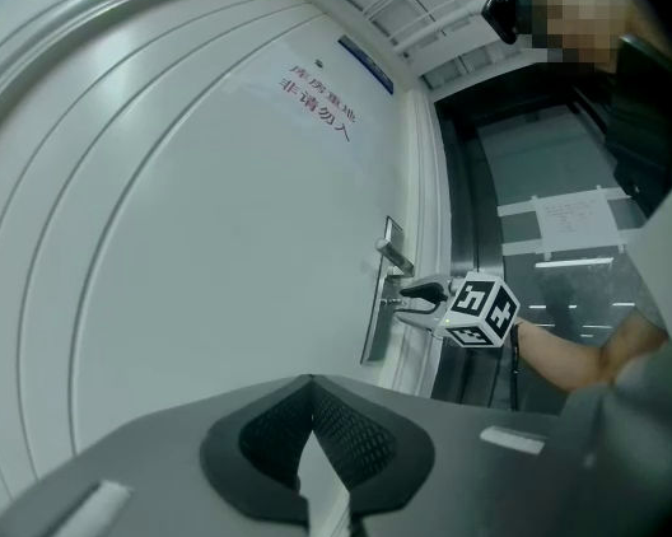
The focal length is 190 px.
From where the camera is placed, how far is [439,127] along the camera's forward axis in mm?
917

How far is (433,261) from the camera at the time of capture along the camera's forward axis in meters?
0.493

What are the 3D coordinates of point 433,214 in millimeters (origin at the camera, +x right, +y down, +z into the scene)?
(286, -159, 535)

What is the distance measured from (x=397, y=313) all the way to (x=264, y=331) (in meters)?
0.247

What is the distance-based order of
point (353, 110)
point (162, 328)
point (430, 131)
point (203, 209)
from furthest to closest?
1. point (430, 131)
2. point (353, 110)
3. point (203, 209)
4. point (162, 328)

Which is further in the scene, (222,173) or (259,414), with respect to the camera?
(222,173)

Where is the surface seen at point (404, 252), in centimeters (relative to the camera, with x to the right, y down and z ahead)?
(17.0, -4.0, 47.1)

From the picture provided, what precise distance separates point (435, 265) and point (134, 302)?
1.968ft

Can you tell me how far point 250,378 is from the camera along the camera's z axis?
212mm

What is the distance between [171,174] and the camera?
0.542ft

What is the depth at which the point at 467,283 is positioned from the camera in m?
0.254

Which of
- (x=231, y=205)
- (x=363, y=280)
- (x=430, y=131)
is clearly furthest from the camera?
(x=430, y=131)

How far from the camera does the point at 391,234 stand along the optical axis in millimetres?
440

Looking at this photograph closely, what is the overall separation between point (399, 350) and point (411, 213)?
13.98 inches

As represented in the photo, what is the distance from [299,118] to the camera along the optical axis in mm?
297

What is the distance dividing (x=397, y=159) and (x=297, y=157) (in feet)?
1.187

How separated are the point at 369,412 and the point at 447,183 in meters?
0.953

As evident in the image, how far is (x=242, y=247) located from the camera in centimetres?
22.2

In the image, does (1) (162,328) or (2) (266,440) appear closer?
(2) (266,440)

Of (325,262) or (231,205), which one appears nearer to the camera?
(231,205)

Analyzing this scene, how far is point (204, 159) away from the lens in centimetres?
19.2

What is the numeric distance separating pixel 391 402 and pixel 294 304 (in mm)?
212

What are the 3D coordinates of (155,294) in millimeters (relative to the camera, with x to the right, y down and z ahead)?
(-190, 25, 151)
